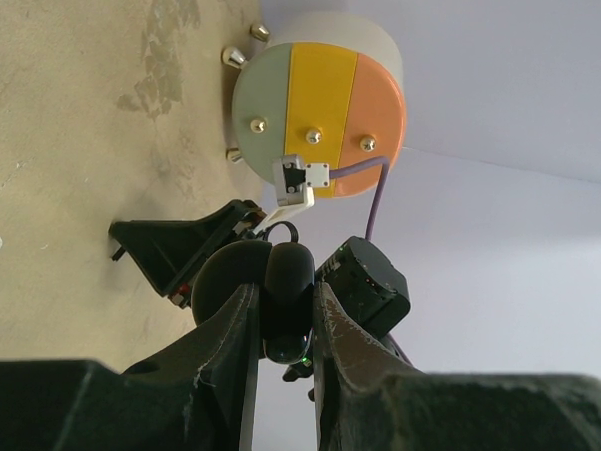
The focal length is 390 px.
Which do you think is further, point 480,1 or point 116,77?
point 480,1

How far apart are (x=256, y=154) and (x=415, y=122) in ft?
1.479

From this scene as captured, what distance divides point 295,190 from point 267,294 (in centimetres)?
17.8

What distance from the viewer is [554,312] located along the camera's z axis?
863mm

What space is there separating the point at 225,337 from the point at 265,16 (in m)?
0.673

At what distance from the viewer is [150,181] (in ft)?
1.297

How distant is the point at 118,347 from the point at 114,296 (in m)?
0.064

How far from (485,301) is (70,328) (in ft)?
2.714

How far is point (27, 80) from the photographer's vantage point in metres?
0.228

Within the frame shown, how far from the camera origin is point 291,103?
0.510m

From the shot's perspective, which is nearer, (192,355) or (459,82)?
(192,355)

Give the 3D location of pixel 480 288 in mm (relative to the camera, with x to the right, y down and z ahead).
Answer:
(412, 144, 878)

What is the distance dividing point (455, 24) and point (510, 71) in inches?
5.71

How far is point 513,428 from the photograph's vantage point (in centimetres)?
3.0

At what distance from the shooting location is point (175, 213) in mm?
468

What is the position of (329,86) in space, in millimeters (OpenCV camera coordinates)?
(36, -174, 486)

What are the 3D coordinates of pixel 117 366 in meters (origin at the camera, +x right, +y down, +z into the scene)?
(-0.190, 0.146, 0.404)

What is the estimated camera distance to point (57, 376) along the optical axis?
3.4 cm

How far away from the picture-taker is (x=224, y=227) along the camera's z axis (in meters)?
0.308

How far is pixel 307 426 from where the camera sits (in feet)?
2.577

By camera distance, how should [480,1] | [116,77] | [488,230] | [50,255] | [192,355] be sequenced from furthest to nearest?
1. [488,230]
2. [480,1]
3. [116,77]
4. [50,255]
5. [192,355]

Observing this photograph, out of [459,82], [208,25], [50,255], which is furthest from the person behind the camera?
[459,82]
